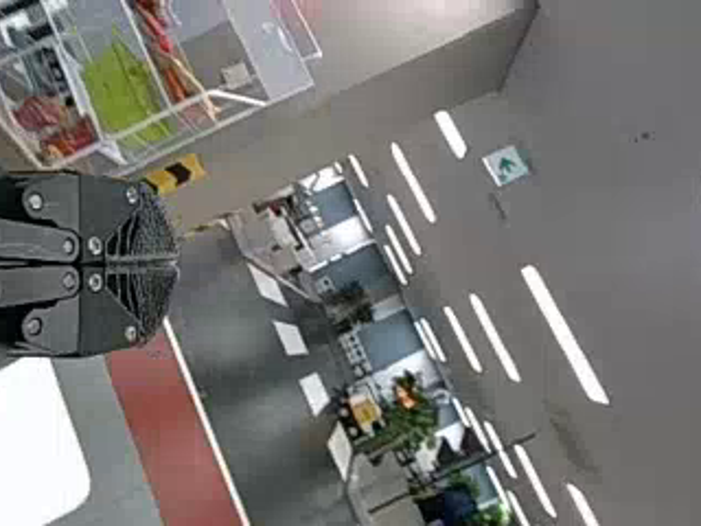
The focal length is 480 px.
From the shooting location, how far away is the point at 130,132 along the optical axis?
1.692m

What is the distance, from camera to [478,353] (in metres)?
8.075

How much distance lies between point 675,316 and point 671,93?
1259 mm

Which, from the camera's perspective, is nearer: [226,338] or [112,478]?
[112,478]

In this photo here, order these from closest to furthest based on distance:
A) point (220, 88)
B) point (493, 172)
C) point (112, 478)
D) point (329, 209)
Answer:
point (112, 478), point (220, 88), point (493, 172), point (329, 209)

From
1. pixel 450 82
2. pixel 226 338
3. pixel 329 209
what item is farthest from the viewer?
pixel 329 209

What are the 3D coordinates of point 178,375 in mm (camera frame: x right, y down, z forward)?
(-1124, 736, 3068)

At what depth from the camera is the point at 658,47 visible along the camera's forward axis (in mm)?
1875

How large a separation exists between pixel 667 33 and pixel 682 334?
158.8cm

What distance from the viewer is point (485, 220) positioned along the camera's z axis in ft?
15.576

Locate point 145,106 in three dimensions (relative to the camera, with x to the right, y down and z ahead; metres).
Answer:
(-0.754, -0.577, 1.719)

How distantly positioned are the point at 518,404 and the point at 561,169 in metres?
4.996

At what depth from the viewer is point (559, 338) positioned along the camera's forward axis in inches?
165.68

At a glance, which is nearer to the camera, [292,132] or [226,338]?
[292,132]

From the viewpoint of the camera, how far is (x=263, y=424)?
4363mm

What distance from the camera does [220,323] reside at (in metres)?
4.484

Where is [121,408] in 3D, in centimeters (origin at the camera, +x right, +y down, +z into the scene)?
(-111.7, 71.0, 228.0)

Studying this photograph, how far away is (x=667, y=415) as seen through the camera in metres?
3.152

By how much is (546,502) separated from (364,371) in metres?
7.584

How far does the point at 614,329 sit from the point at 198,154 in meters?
2.907

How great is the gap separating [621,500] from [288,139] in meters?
4.770

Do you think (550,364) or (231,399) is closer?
(231,399)

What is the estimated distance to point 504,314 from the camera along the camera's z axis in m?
5.680
